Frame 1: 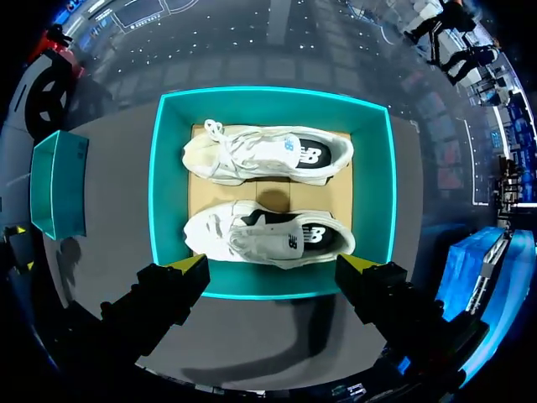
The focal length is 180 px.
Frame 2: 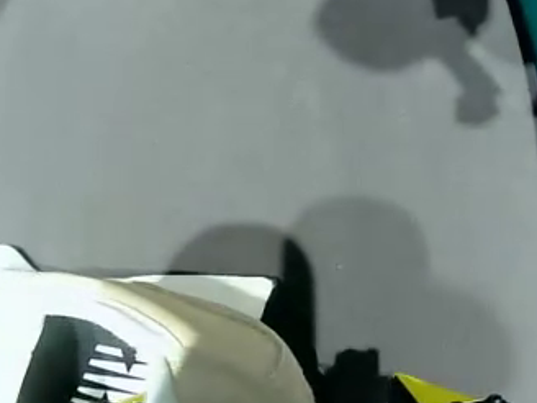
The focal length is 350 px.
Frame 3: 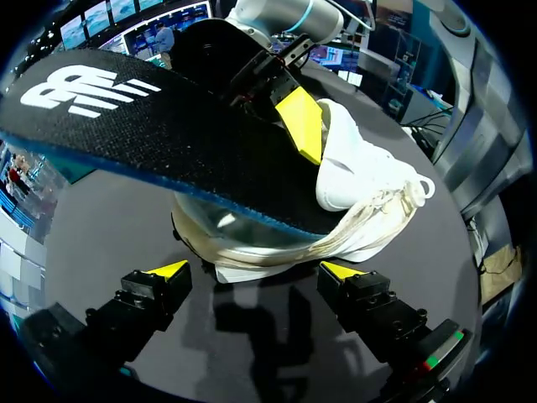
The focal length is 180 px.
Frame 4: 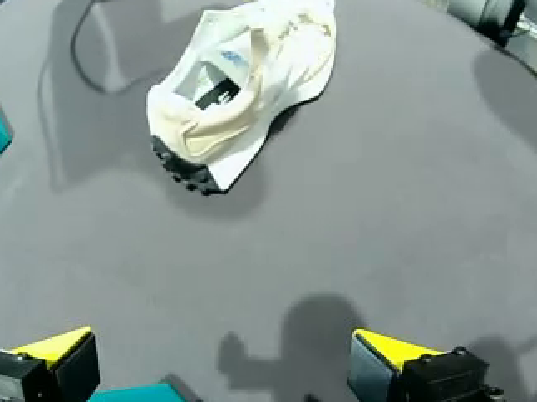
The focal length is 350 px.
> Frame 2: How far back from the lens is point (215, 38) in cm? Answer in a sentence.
Point (215, 38) sits about 19.6 cm away.
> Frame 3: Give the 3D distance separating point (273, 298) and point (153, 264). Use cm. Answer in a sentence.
The distance is about 15.1 cm.
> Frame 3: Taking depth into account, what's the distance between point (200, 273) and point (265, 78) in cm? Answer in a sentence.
It's about 20.2 cm.
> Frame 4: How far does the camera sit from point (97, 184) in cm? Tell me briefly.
36.7 cm.
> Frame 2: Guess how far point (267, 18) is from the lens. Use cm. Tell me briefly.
Roughly 19.9 cm.
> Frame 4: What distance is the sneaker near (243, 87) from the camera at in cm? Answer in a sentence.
Its depth is about 30.8 cm.
